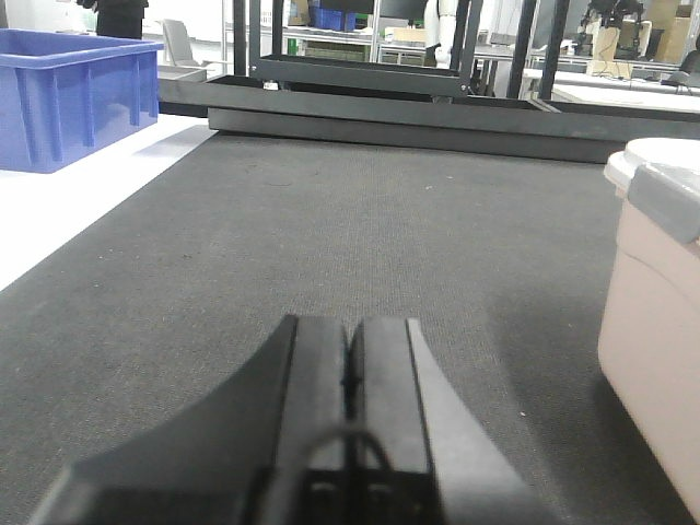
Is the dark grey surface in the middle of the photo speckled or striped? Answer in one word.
Speckled
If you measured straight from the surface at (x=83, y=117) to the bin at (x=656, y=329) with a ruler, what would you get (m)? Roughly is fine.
0.80 m.
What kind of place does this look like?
An indoor workshop or lab
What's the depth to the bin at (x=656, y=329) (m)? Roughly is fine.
0.27 m.
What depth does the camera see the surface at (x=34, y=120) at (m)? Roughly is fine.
0.74 m.
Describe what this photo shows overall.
A gripper's dark jaws reach in from the bottom, over a mostly bare dark grey surface. A blue plastic bin stands at the upper left, and a pale pinkish object with a grey part on top is at the right edge. Dark metal bars and cluttered tables or shelves fill the background.
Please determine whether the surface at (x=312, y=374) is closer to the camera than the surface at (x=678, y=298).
Yep.
